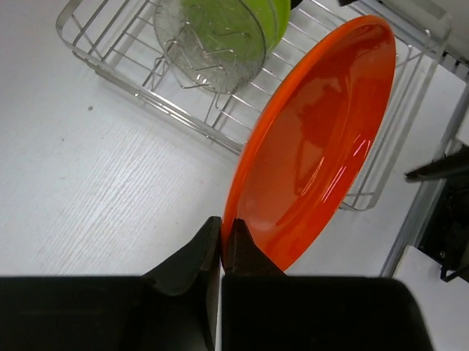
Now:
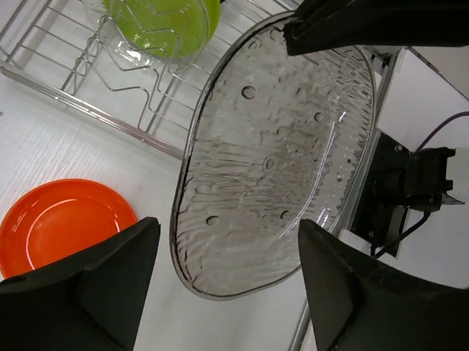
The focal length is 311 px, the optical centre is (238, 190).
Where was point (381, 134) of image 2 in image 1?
[462, 146]
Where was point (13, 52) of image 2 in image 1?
[106, 55]
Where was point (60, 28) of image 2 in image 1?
[146, 34]
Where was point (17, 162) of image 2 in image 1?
[100, 150]
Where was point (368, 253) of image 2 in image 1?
[438, 276]
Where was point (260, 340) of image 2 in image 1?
hidden
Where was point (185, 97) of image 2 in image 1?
[250, 99]
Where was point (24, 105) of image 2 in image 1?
[109, 101]
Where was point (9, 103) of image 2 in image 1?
[98, 99]
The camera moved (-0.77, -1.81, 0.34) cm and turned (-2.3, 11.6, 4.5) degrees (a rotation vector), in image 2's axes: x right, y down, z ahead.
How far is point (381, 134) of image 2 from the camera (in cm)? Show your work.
Same point in image 1: (462, 146)
Lens distortion: small
Corrected for the turn = (462, 146) rotated by (2.3, -11.6, -4.5) degrees = (375, 125)
Disparity in y = 125 - 134 = -9 px, too small to triangulate
Estimated depth ≈ 56.8 cm
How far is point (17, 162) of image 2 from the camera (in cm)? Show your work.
Same point in image 1: (100, 150)
Lens distortion: small
Corrected for the turn = (100, 150) rotated by (2.3, -11.6, -4.5) degrees = (11, 147)
Disparity in y = 147 - 162 = -15 px
Pixels from centre = 147 - 190 = -43 px
Depth = (focal length × move down - pixels from centre × move ahead) / disparity = (311 × (-1.81) - (-43) × 0.34) / (-15) = (-562.91 - (-14.62)) / (-15) = -548.29 / (-15) = 36.6 cm
